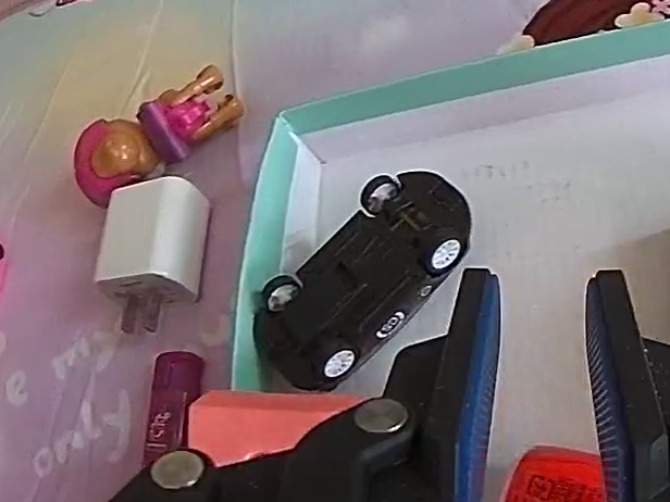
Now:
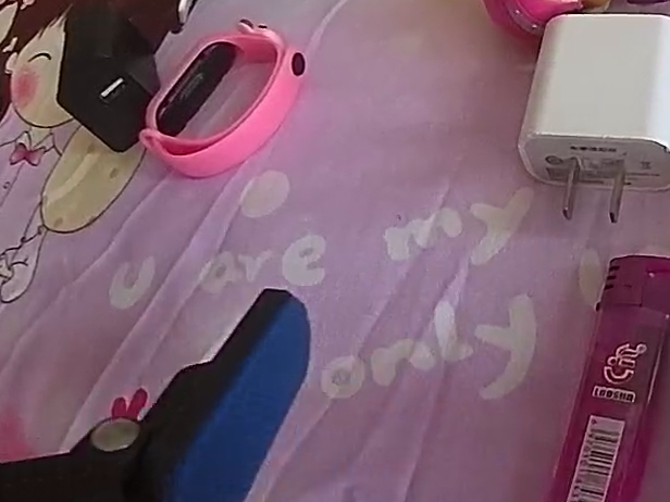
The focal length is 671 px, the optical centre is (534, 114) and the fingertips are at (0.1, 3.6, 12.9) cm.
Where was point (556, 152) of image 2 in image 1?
[117, 290]
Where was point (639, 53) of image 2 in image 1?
[151, 210]
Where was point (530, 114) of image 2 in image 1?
[95, 267]
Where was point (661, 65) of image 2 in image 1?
[161, 216]
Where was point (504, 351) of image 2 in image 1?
[116, 428]
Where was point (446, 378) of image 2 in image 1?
[90, 452]
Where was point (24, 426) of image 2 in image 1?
out of view
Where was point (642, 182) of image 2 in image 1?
[178, 298]
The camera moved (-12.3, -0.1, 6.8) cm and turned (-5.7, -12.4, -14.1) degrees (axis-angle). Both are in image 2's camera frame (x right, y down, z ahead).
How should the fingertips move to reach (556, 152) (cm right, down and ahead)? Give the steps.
In image 1: (117, 290)
Lens distortion: too large to triangulate
Depth ≈ 17.5 cm
Right of the camera = (x - centre x) · depth / focal length = (556 - 534) · 17.5 / 671 = 0.6 cm
Down from the camera = (y - centre y) · depth / focal length = (152 - 114) · 17.5 / 671 = 1.0 cm
Offset = (right, down, depth) - fingertips = (0.6, 1.0, 17.5) - (0.1, 3.6, 12.9) = (0.5, -2.6, 4.6) cm
Between the fingers? no
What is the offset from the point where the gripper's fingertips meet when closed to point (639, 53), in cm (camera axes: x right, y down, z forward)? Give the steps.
In image 1: (151, 210)
Lens distortion: too large to triangulate
Depth ≈ 17.8 cm
Right of the camera = (x - centre x) · depth / focal length = (639 - 534) · 17.8 / 671 = 2.8 cm
Down from the camera = (y - centre y) · depth / focal length = (53 - 114) · 17.8 / 671 = -1.6 cm
Offset = (right, down, depth) - fingertips = (2.8, -1.6, 17.8) - (0.1, 3.6, 12.9) = (2.7, -5.2, 4.9) cm
Between the fingers? no
